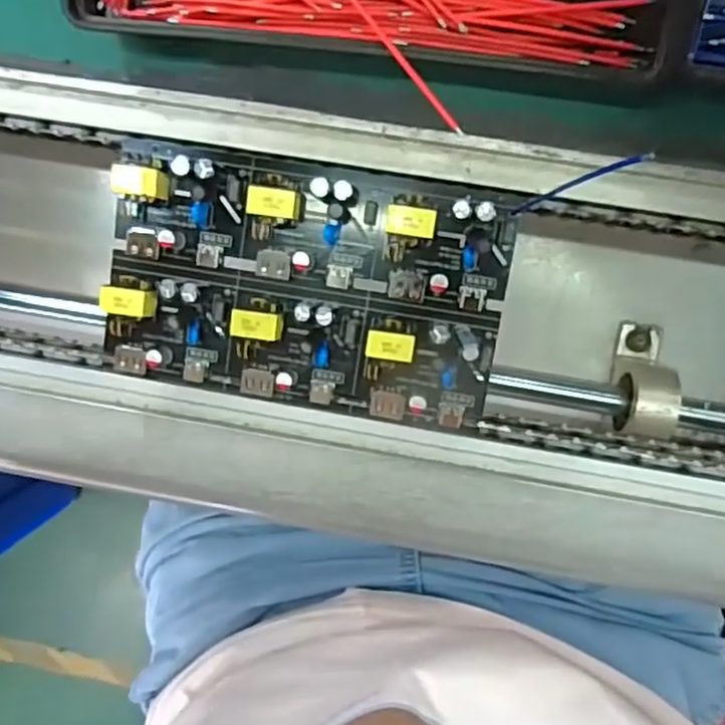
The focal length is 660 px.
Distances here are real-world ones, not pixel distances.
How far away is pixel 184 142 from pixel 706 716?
1.329ft

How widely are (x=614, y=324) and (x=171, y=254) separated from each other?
0.754 feet

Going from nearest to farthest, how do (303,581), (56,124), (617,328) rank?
(56,124), (617,328), (303,581)

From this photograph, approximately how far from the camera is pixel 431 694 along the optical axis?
0.882 ft

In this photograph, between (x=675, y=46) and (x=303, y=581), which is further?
(x=303, y=581)

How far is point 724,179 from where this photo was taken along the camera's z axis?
0.750 ft

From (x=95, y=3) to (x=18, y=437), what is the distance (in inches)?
6.52

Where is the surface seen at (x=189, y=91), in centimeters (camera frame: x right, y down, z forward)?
(-6.4, -10.0, 24.5)

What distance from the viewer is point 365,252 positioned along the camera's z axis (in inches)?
10.12

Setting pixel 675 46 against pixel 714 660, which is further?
pixel 714 660

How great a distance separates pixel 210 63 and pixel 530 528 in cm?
21.0

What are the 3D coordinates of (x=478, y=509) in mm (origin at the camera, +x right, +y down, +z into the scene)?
(44, 56, 254)

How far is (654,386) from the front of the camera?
31.2cm

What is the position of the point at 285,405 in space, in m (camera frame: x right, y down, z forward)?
(-0.031, 0.017, 0.266)

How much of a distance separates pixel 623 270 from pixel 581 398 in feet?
0.248

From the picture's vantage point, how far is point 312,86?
0.240 m

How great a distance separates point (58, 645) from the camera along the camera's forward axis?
1.126 metres

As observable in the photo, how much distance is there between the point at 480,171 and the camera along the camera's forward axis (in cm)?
24.3

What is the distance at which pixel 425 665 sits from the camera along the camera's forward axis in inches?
10.90

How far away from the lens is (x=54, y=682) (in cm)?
113.9

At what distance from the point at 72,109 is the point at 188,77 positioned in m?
0.049

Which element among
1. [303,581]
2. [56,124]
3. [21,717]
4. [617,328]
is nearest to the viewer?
[56,124]

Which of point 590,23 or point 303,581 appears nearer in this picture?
point 590,23
